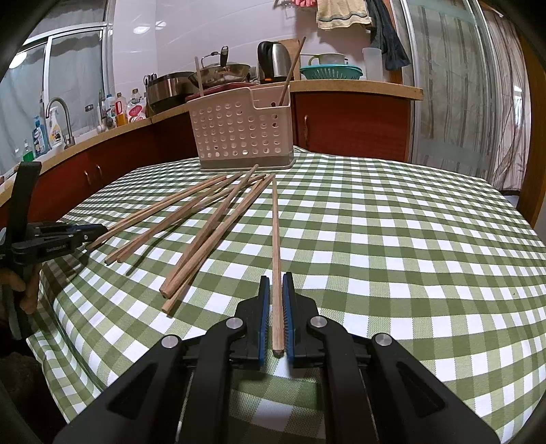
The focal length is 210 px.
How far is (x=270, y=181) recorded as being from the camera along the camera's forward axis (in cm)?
29.0

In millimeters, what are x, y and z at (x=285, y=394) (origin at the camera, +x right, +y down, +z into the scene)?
(5, 76, 75)

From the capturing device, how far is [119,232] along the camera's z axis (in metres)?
0.22

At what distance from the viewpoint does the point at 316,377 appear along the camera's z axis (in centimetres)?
8.1

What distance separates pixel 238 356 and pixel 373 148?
67.8 cm

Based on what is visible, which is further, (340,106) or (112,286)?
(340,106)

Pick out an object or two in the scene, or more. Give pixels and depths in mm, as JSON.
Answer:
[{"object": "teal colander", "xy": [331, 72], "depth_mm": 676}, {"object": "beige perforated utensil holder", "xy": [239, 133], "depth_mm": 317}, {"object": "single chopstick", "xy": [276, 246], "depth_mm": 166}, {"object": "kettle", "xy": [275, 61], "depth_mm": 634}]

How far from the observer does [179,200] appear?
27.6 cm

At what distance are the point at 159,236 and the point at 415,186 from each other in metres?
0.34

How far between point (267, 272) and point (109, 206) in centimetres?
37.2

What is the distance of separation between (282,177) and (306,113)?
417 mm

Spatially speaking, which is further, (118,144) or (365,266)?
(118,144)

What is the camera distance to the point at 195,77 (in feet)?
2.53

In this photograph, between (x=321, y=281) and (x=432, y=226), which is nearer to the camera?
(x=321, y=281)

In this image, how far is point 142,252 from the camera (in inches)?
7.00

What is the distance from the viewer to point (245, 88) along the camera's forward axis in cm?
26.6

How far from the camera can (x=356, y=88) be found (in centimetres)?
47.1

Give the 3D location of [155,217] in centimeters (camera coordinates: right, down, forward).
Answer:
(-15.6, -1.7, 24.2)
